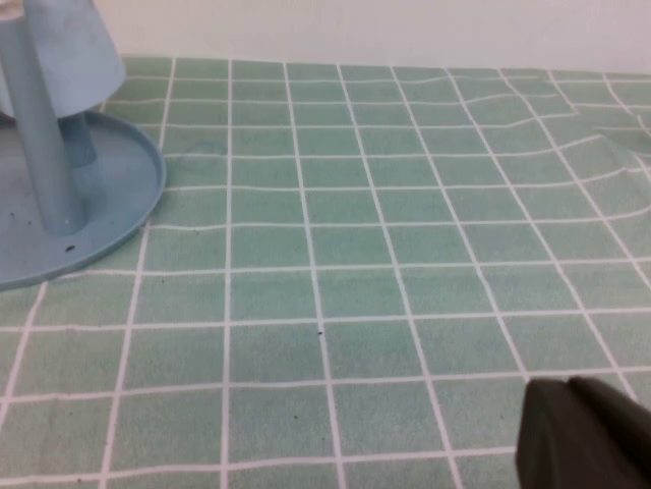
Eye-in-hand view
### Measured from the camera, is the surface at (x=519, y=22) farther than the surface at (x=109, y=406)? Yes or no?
Yes

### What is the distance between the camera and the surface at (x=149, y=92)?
Around 46.3 centimeters.

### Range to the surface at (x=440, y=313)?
The camera is 32.0 centimeters from the surface at (x=440, y=313).

